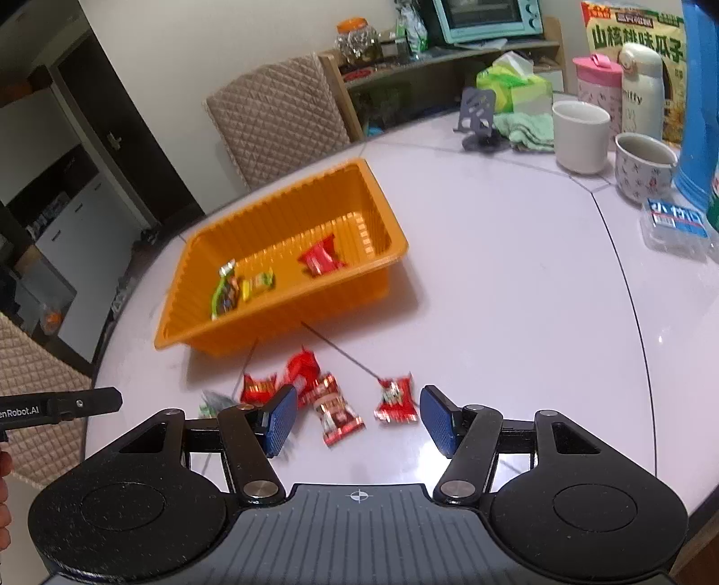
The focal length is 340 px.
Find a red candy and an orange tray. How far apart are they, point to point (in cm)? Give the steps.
Red candy: pixel (395, 407), depth ≈ 24.6 cm
Orange tray: pixel (343, 202), depth ≈ 43.4 cm
Difference across the image ≈ 22.4 cm
Depth difference = 43.4 − 24.6 = 18.8 cm
Total distance = √(difference across the image² + depth difference²) = √(22.4² + 18.8²) = 29.2 cm
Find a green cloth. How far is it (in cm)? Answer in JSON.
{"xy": [528, 132], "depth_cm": 40.8}
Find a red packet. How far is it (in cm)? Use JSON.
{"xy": [338, 417], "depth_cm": 26.1}
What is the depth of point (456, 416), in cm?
9.6
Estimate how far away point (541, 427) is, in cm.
7.6
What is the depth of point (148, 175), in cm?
248.9
